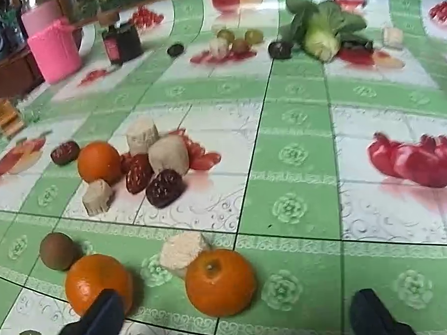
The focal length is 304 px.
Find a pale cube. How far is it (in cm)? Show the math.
Pixel: (185, 250)
Endpoints: (165, 269), (197, 232)
Size in pixels = √((197 − 165)² + (269 − 232)²) = 49 px
Physical size ≈ 2.5 cm
Depth = focal length × physical size ÷ size in pixels = 304 × 2.5 ÷ 49 = 15.5 cm
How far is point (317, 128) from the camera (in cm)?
22.2
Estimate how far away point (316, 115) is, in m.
0.234
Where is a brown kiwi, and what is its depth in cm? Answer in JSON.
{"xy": [58, 250], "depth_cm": 15.4}
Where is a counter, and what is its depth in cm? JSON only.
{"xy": [289, 142], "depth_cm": 21.4}
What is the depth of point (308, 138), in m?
0.215
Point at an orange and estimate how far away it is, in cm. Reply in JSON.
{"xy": [220, 282], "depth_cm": 12.2}
